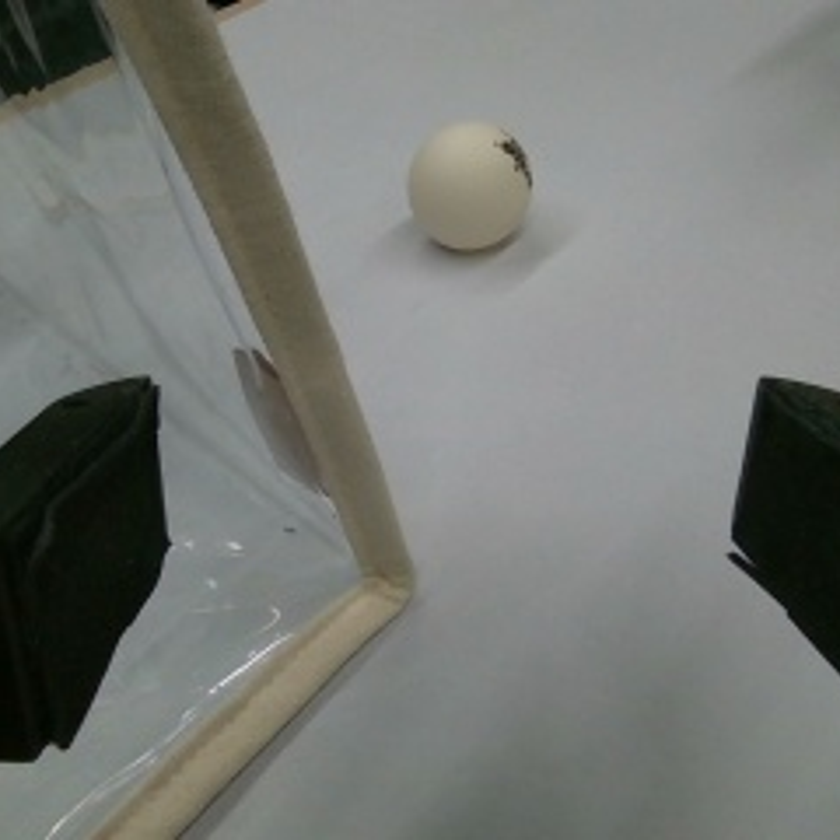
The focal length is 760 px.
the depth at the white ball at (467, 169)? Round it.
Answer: 9in or so.
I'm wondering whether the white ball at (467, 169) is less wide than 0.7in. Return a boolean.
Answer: false
